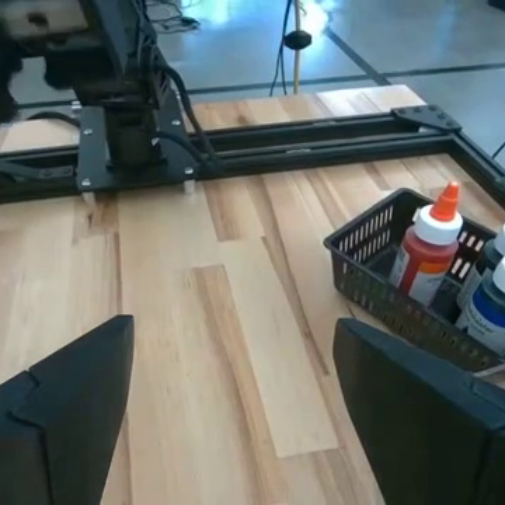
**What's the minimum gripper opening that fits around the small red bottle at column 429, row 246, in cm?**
Around 3.1 cm, I'd say.

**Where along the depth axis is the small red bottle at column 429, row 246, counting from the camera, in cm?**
Close to 30.1 cm.

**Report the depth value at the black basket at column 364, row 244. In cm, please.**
38.7 cm.

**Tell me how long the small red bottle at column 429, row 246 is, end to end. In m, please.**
I'd put the small red bottle at column 429, row 246 at 0.082 m.

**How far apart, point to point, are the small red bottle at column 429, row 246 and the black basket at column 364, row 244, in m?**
Around 0.087 m, point to point.

